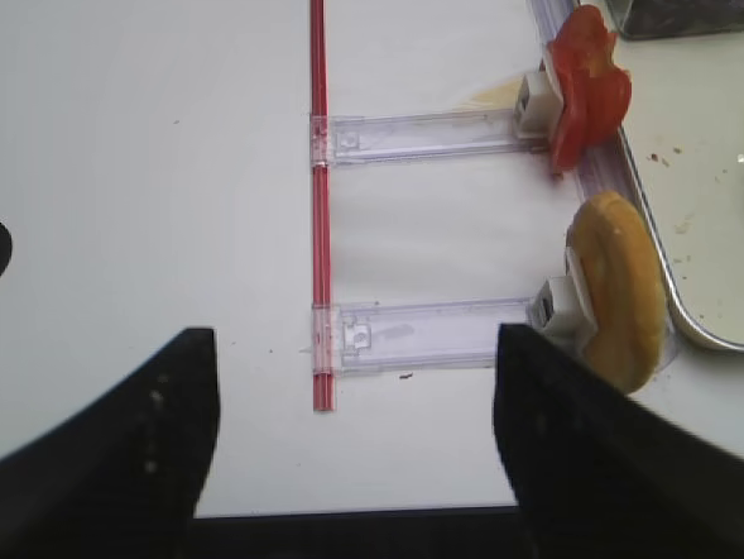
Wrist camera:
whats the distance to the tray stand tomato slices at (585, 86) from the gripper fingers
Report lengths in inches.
11.8in.
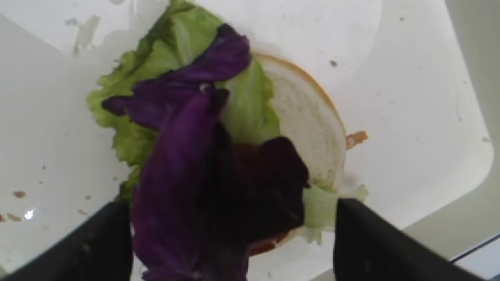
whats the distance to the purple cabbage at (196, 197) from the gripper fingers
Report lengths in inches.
0.7in.
